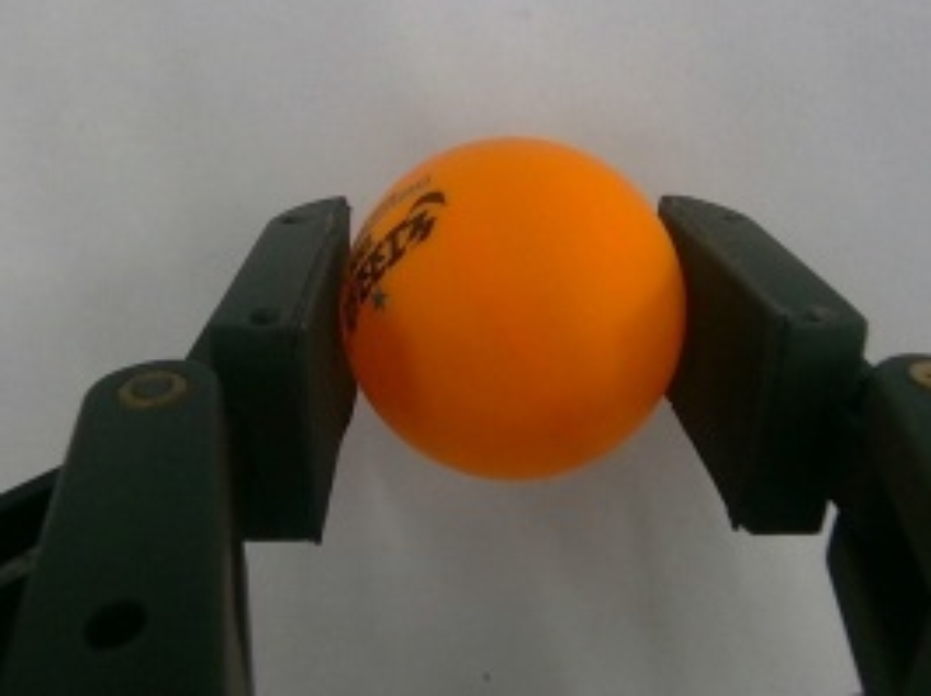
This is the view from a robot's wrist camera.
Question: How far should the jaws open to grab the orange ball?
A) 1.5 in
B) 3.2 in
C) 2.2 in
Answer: A

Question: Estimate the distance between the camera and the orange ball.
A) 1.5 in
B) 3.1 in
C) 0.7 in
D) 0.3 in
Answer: B

